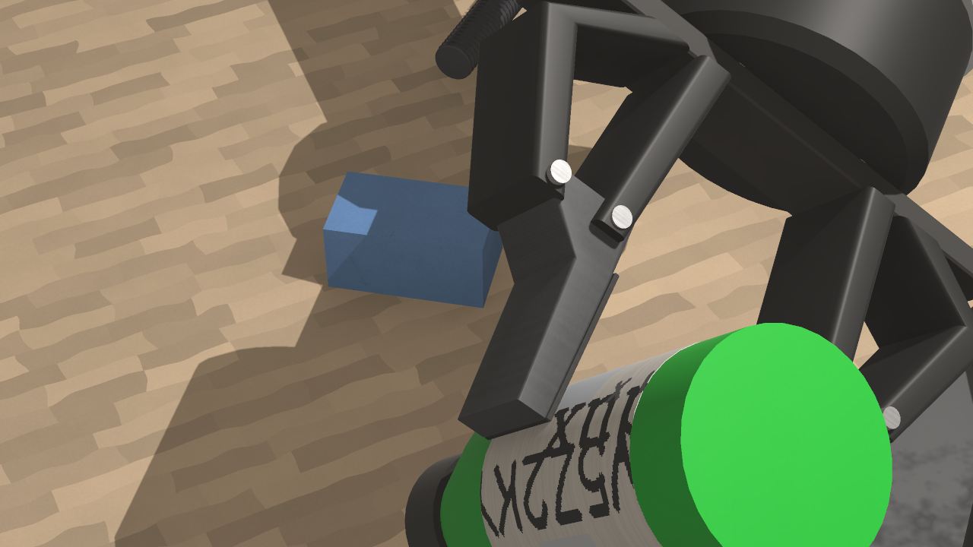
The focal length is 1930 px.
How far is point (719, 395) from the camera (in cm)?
31.3
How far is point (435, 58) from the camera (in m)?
0.743
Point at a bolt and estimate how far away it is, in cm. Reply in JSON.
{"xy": [470, 33], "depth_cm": 74.4}
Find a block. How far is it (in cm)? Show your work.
Pixel: (409, 241)
Edge pixels: (404, 296), (420, 181)
Apparent span = sqrt((420 - 404)^2 + (296 - 181)^2) = 116 px
Real span ≈ 4.0 cm
Distance = focal length * real span / apparent span = 1930 * 4.0 / 116 = 66.6 cm
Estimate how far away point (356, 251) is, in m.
0.655
